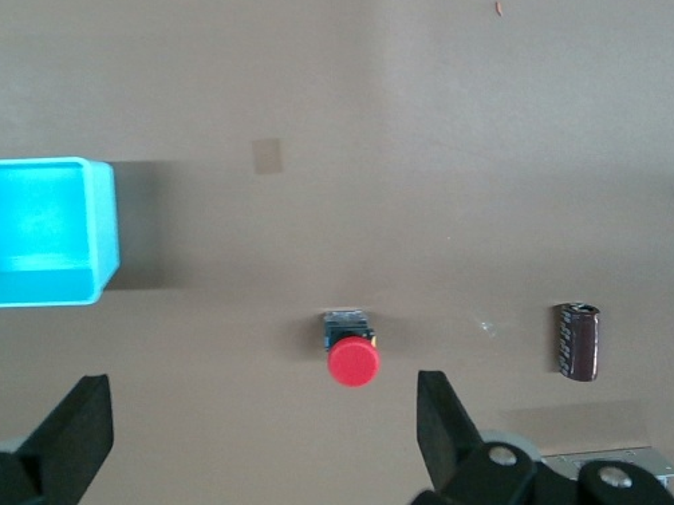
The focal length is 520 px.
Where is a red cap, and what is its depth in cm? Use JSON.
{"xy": [354, 358], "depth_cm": 37.9}
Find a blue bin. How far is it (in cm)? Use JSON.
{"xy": [15, 231], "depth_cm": 44.2}
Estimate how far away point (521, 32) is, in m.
0.43
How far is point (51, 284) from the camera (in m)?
0.41
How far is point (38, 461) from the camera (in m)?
0.11
